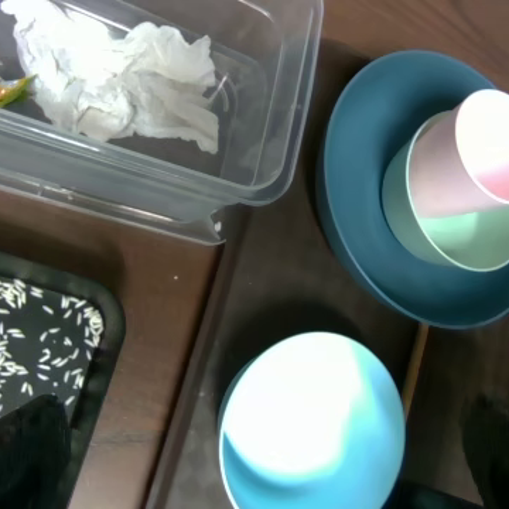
How far are the gripper fingertips from the pink cup @ x=480, y=153? Use a full sentence.
The distance from the fingertips to the pink cup @ x=480, y=153 is 27.5 cm.
how far is the pale green bowl @ x=474, y=241 in front of gripper along the direction its pointing
Use a full sentence.
Only counting the approach direction, the pale green bowl @ x=474, y=241 is forward of the fingertip plane by 24.1 cm.
Quick one: gripper-relative move to the tissue @ x=119, y=86, all three components? Use a full sentence.
Your fingertips get to the tissue @ x=119, y=86 if you move the hand 8.3 cm to the left, 4.3 cm up and 21.1 cm forward.
how much do i slide the jaws over and up or down so they're lined up on the pale blue-white bowl @ x=313, y=429
Use a full sentence.
To point right at the pale blue-white bowl @ x=313, y=429, I need to shift 3.4 cm to the right and 16.9 cm down.
Checking alignment with the pale green bowl @ x=474, y=241: does the arm go left or right? Use a full sentence.
Horizontally, the pale green bowl @ x=474, y=241 is offset from the gripper to the right.
Relative to the hand, does the dark blue plate @ x=414, y=84 fall on the left or right? Use a full sentence.
Relative to my fingers, the dark blue plate @ x=414, y=84 is on my right.
